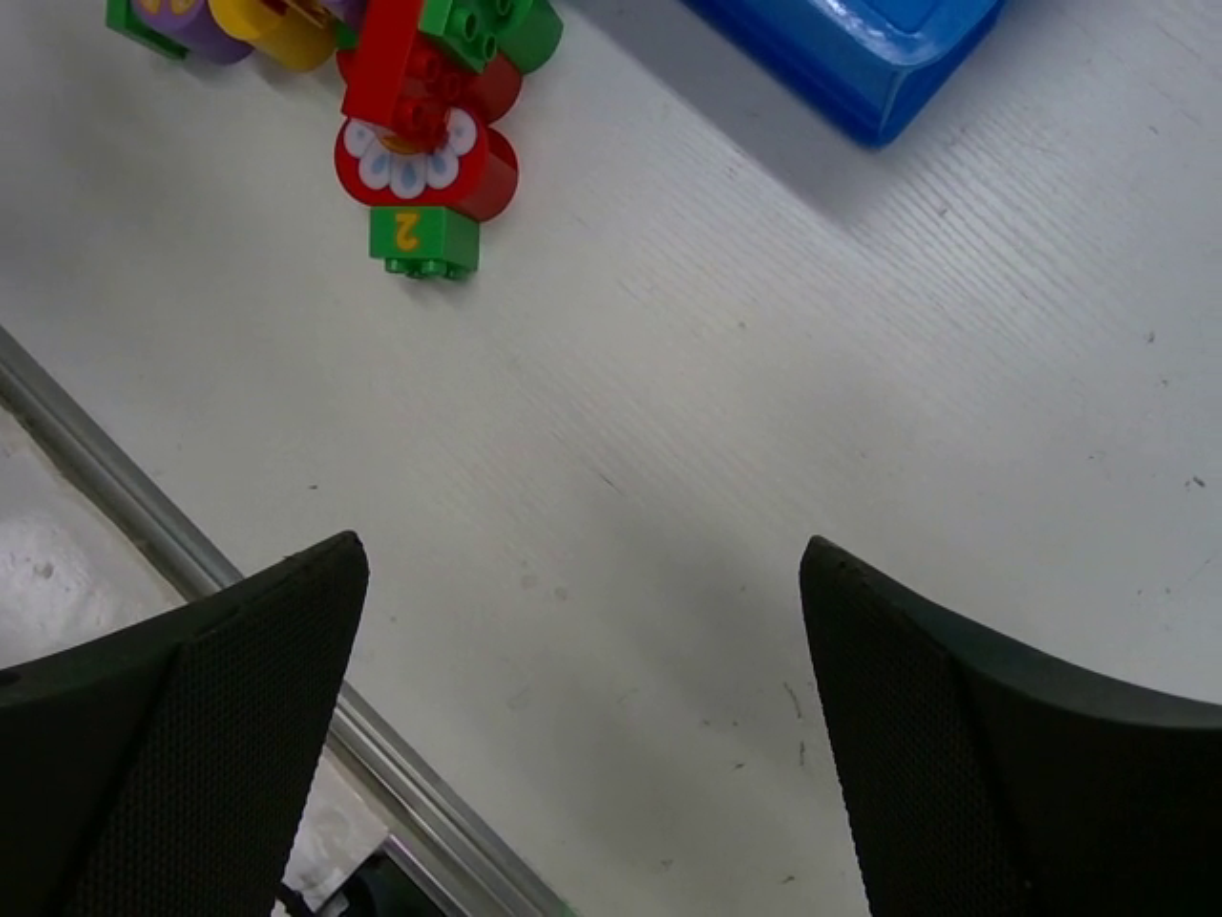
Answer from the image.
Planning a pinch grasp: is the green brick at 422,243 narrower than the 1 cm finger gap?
No.
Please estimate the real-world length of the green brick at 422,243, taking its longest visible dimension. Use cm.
4.1 cm.
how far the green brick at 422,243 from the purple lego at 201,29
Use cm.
13.7 cm.
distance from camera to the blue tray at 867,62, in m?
0.208 m.
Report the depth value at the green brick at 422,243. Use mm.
276 mm.
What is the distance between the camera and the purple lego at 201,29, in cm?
30.0 cm.
